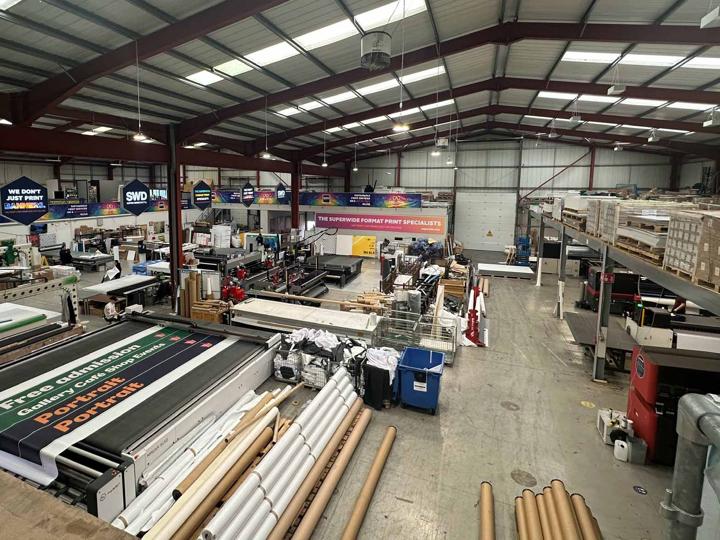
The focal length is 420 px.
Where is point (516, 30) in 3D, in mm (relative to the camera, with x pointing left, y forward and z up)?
(-3591, 10211, 5577)

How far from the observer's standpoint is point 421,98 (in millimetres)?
15710

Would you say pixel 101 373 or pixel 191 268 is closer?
pixel 101 373

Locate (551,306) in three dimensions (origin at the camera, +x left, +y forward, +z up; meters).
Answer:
(-6.32, 14.82, -1.21)

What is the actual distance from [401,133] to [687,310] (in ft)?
54.8

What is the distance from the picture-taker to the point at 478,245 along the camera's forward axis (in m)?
28.6

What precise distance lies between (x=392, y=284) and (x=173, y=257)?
714 cm

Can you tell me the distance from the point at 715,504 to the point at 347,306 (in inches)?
362

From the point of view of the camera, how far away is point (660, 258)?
648cm

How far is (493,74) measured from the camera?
47.7 ft

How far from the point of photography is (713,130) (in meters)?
17.5

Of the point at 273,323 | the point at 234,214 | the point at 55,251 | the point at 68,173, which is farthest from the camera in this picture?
the point at 234,214

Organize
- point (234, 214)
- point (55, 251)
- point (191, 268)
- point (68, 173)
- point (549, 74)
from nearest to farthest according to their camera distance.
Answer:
1. point (191, 268)
2. point (549, 74)
3. point (55, 251)
4. point (68, 173)
5. point (234, 214)

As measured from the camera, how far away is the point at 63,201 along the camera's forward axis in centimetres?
1951

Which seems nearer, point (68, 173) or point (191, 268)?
point (191, 268)

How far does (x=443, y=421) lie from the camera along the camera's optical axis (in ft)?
22.9

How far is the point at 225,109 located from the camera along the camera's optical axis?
12570 mm

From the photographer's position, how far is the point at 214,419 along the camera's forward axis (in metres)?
5.87

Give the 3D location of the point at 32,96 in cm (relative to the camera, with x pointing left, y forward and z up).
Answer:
(715, 831, 379)

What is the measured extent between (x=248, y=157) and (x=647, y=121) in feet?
52.4

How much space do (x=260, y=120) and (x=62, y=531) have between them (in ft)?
53.2

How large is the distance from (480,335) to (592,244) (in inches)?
131

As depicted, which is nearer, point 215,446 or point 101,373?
point 215,446
